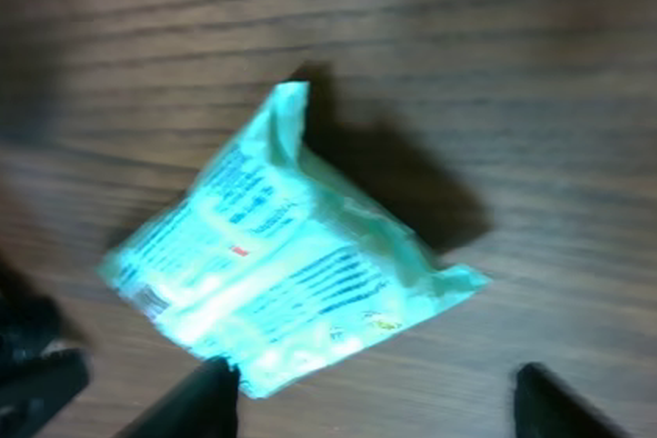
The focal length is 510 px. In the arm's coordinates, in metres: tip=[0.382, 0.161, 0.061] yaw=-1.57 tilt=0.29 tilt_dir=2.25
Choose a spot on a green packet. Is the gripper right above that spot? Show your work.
Green packet: at (277, 274)
Spot straight below the gripper: (442, 194)
Offset right in the picture ≈ -0.044 m
Offset up in the picture ≈ -0.020 m
Picture right, in the arm's axes = (cos(yaw), sin(yaw)) = (cos(-1.57), sin(-1.57)) = (0.001, -1.000)
Picture up, in the arm's axes = (-sin(yaw), cos(yaw)) = (1.000, 0.001)
Move = offset right · picture right + offset up · picture up = -0.044 · (0.001, -1.000) + (-0.020) · (1.000, 0.001) = (-0.020, 0.044) m
New position = tip + move = (0.382, 0.161) + (-0.020, 0.044) = (0.362, 0.205) m
Length of the move = √((-0.020)² + 0.044²) = 0.048 m
Lined up (within 0.02 m)? 0.048 ≥ 0.02, so no
